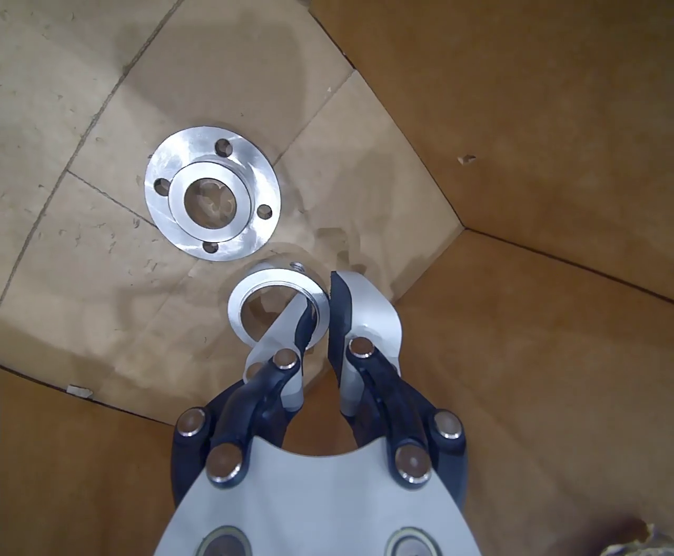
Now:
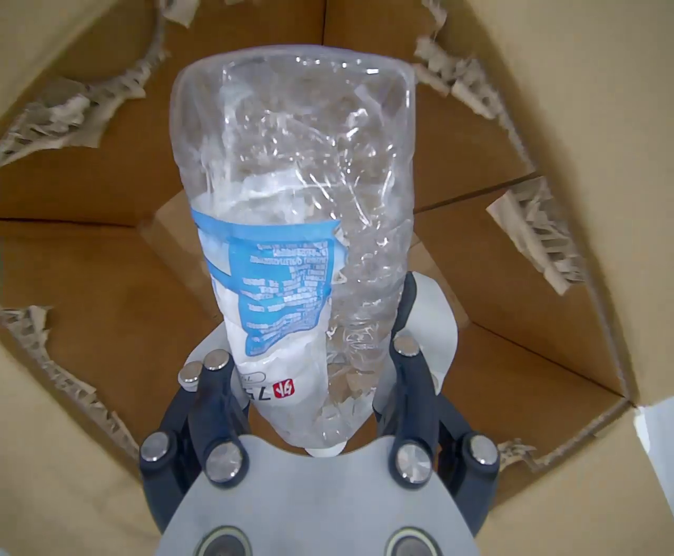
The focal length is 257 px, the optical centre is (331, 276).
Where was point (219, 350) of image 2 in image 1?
moved
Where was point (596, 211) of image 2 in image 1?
out of view
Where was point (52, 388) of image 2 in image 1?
out of view
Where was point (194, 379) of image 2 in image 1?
moved
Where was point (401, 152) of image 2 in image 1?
out of view
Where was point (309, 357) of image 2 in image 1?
out of view
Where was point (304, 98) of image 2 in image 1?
out of view
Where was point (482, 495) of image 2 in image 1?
on the gripper
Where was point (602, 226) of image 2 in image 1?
out of view
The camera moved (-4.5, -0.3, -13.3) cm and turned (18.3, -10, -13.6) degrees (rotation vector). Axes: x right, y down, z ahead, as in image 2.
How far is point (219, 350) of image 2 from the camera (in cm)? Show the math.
In image 1: it moved, so can't triangulate
Estimated depth: about 9.3 cm
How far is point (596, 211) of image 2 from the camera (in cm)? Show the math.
In image 1: out of view, so can't triangulate
Estimated depth: about 10.3 cm
